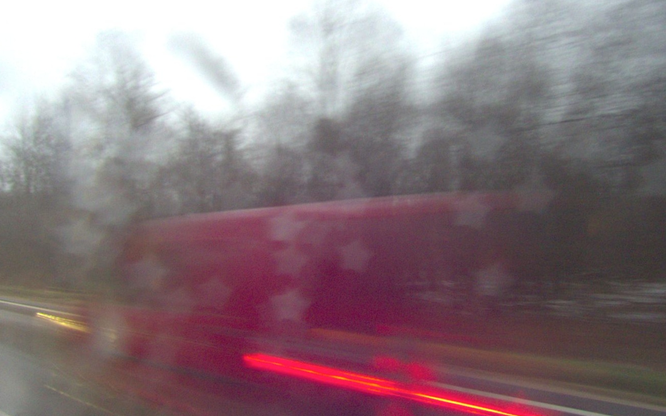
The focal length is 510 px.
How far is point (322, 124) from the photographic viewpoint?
8.08 ft

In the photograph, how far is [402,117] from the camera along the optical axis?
240 centimetres

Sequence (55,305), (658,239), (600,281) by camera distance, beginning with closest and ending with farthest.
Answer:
(658,239) → (600,281) → (55,305)

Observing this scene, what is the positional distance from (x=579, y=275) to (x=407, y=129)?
3.14ft

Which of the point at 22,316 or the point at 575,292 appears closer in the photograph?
the point at 575,292

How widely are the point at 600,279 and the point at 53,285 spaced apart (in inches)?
1141

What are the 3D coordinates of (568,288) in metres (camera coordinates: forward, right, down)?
(2.02, 0.94, 0.31)

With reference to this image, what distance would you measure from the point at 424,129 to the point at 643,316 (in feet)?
3.82

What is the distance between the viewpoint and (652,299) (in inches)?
72.6

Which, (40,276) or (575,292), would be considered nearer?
(575,292)

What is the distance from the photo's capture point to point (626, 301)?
6.25 ft

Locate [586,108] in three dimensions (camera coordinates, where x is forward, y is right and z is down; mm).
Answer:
(2095, 1017, -383)

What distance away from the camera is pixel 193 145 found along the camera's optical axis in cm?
3525

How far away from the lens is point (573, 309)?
2.00 m

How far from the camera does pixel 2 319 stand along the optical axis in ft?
36.1

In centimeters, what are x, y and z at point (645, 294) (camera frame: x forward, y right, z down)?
(188, 115, 31)

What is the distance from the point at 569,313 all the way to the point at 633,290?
236 mm

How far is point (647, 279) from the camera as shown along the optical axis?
1867 millimetres

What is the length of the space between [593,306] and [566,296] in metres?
0.10

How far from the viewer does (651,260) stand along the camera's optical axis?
1900 mm

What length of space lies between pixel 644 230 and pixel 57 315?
1295 cm

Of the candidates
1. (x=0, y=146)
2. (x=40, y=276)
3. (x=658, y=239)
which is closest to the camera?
(x=658, y=239)
